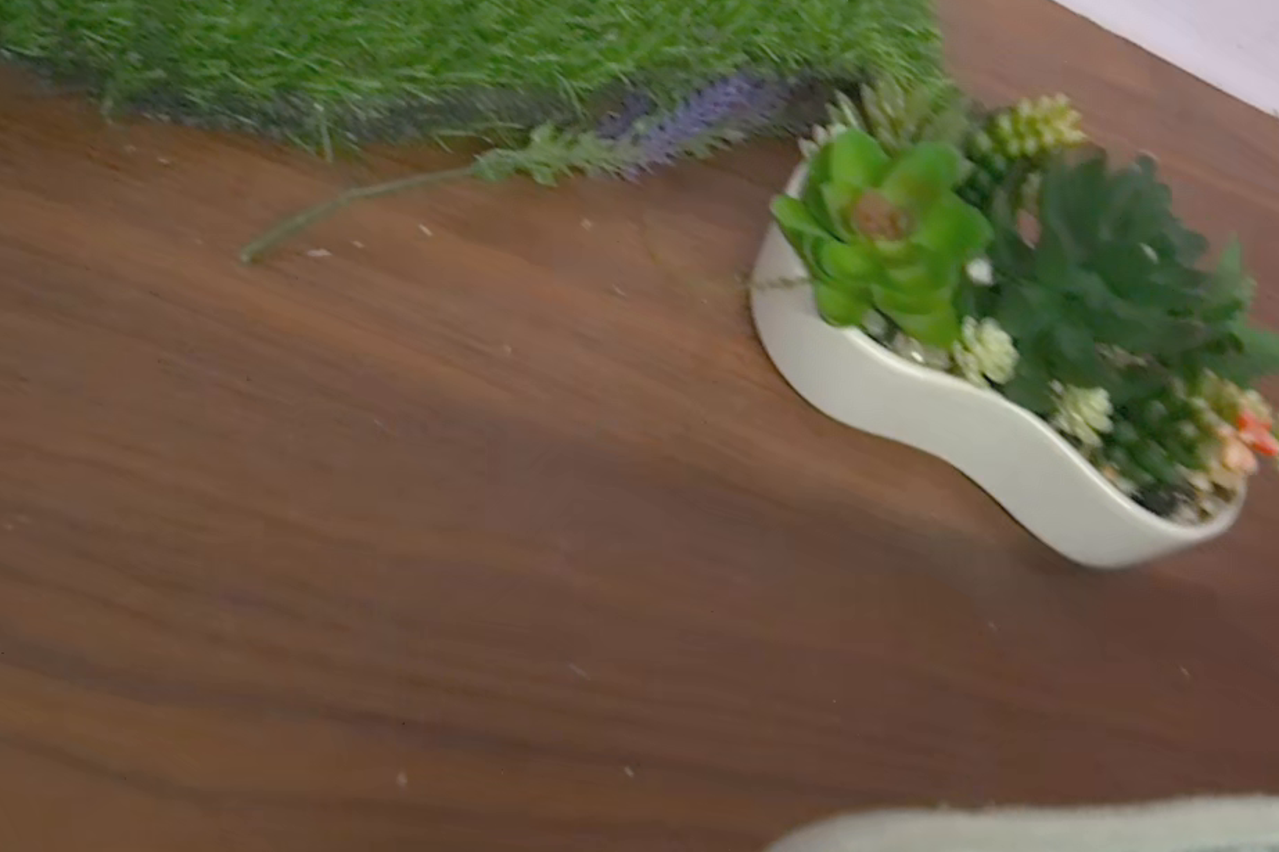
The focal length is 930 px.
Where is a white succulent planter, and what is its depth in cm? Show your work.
Pixel: (866, 387)
Endpoints: (753, 297), (1194, 545)
Apparent size = sqrt((1194 - 753)^2 + (545 - 297)^2) = 506 px
True size ≈ 14.2 cm
Depth = focal length * true size / apparent size = 930 * 14.2 / 506 = 26.1 cm
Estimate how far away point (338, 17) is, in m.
0.249
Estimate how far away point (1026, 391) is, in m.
0.258
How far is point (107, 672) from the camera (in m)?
0.190
